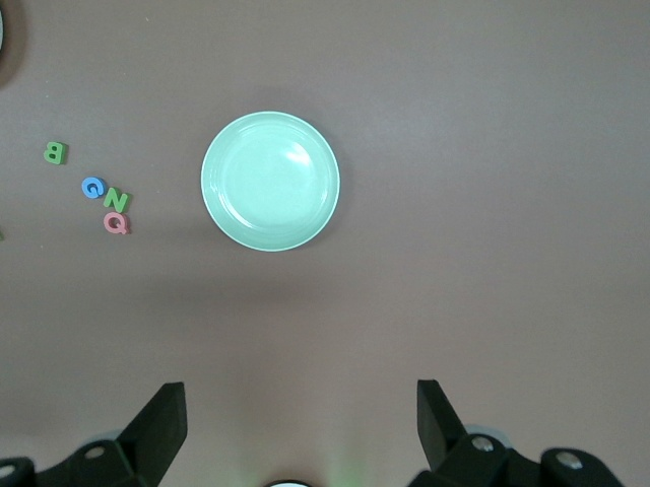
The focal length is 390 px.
[request] How wide does the pale green plate measure, in m? Tell me briefly.
[reply] 0.199 metres, roughly.
[request] The pale green plate is how far from the camera, in m? Tell me briefly.
[reply] Looks like 0.583 metres.
